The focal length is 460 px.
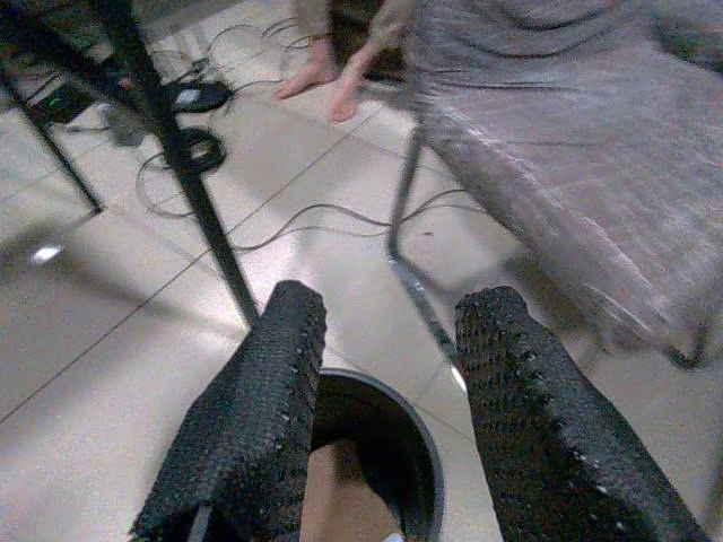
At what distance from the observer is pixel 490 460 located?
0.085 metres

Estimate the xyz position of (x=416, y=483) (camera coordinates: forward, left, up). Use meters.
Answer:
(0.523, -0.065, -0.250)

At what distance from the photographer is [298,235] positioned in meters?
1.010

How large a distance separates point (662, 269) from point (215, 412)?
44.0 cm

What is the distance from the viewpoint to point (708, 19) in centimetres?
69.3

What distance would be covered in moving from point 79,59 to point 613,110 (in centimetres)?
60.3

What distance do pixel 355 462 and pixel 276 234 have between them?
1.755ft

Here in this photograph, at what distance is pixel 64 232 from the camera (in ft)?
3.439

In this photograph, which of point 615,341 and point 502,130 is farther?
point 502,130

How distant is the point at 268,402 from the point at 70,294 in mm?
1050

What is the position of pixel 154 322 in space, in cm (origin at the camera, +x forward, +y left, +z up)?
(88.9, 39.9, -11.0)

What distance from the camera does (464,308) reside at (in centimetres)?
10.3

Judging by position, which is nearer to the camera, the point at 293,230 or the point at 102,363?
the point at 102,363

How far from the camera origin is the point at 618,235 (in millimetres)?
420

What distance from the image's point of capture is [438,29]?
0.567 metres

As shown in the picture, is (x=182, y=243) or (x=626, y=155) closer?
(x=626, y=155)

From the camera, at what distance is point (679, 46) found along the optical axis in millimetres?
715

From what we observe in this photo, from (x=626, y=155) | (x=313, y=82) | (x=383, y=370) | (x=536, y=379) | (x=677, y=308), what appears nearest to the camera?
(x=536, y=379)

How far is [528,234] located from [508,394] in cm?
41.9

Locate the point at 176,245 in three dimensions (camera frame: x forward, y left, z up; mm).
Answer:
(1009, 402, 45)

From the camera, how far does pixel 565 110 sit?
560mm

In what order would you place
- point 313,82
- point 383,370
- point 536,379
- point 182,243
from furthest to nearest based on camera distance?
point 313,82 → point 182,243 → point 383,370 → point 536,379

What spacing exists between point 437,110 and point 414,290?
40.4cm
